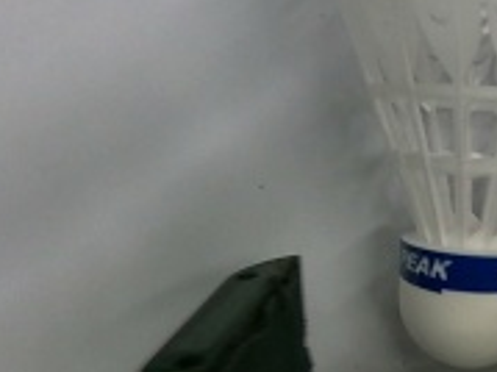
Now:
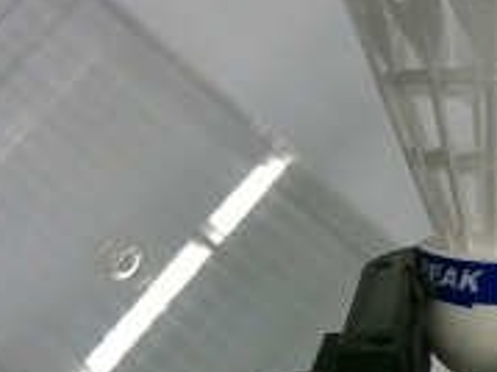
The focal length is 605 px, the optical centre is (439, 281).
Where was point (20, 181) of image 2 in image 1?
out of view
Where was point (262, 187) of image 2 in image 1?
out of view
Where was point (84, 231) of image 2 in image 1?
out of view
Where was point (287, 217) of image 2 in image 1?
out of view
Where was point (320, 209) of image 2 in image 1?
out of view
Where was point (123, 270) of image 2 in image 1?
out of view
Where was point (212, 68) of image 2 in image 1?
out of view
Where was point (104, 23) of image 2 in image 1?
out of view
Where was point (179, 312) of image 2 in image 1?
out of view
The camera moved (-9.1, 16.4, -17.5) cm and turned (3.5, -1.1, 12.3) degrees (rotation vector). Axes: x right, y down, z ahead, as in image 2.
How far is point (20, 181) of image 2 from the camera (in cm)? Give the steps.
In image 1: out of view, so can't triangulate
Depth by eye ~ 27.3 cm
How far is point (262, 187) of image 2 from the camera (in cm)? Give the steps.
In image 1: out of view, so can't triangulate
Depth by eye ~ 27.7 cm
